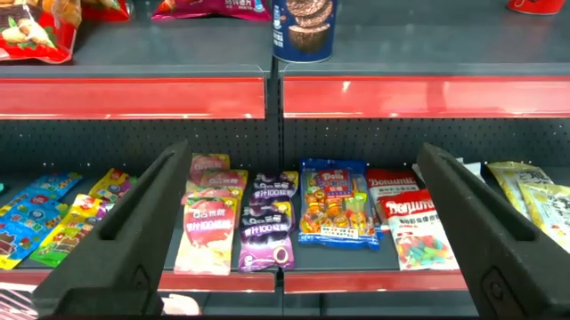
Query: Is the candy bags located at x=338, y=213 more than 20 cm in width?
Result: No
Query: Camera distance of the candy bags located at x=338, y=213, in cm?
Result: 62 cm
